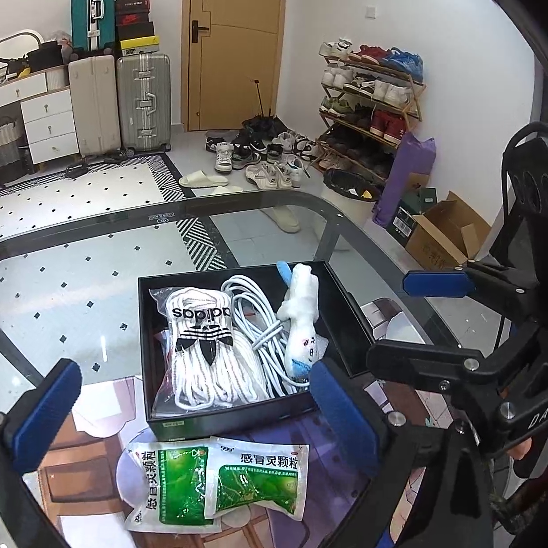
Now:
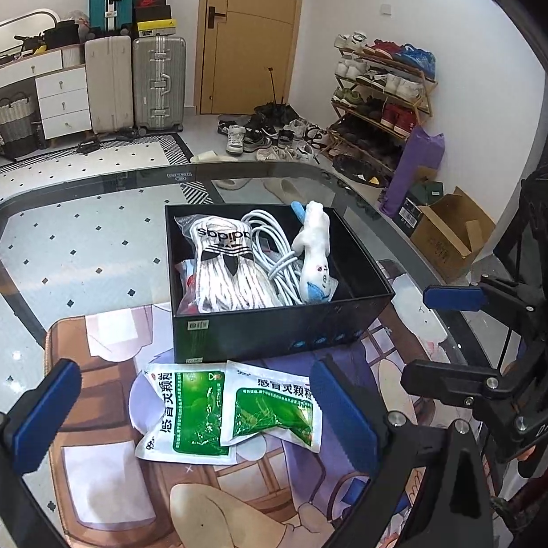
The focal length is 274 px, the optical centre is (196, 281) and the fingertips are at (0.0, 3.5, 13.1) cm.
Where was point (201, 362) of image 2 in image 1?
[184, 440]
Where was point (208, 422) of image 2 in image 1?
[192, 497]
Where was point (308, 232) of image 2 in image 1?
[295, 302]
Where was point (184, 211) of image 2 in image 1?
[159, 283]
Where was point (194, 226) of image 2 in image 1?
[170, 301]
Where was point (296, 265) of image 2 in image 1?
[282, 333]
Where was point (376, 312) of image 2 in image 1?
[366, 379]
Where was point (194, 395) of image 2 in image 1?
[177, 473]
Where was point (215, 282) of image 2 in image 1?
[192, 373]
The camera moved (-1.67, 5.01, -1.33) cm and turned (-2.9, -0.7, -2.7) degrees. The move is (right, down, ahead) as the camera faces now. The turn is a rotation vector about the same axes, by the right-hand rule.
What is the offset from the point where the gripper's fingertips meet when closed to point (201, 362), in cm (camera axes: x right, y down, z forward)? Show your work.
Same point in image 1: (184, 440)
Lens distortion: too large to triangulate
Estimated depth ≈ 20.9 cm
Right of the camera ≈ 0.4 cm
Down from the camera ≈ 6.4 cm
Offset = (right, down, depth) - fingertips = (0.4, 6.4, 20.9) - (0.0, 3.5, 13.1) = (0.4, 2.9, 7.8) cm
Is that point where the fingertips would close? no
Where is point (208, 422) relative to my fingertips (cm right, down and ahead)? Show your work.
Same point in image 1: (192, 497)
Lens distortion: too large to triangulate
Estimated depth ≈ 17.2 cm
Right of the camera ≈ 0.8 cm
Down from the camera ≈ 9.8 cm
Offset = (right, down, depth) - fingertips = (0.8, 9.8, 17.2) - (0.0, 3.5, 13.1) = (0.8, 6.3, 4.1) cm
Is that point where the fingertips would close? no
